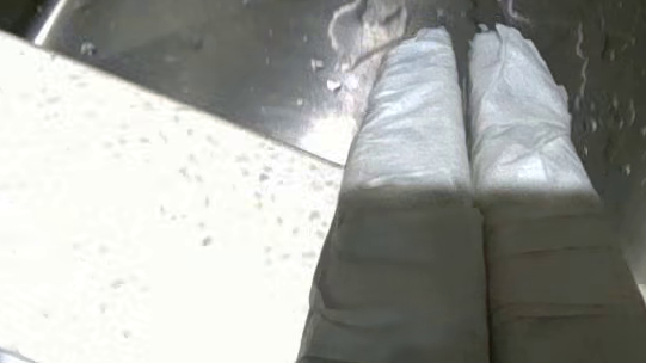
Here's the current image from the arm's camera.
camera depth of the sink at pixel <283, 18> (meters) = 0.548
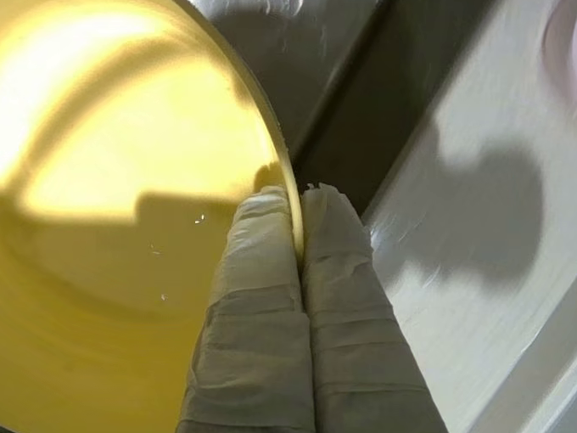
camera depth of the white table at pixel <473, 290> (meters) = 0.399
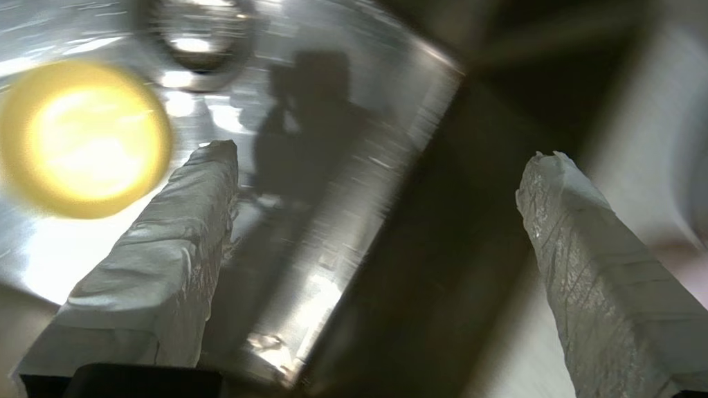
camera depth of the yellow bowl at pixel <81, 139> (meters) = 0.367
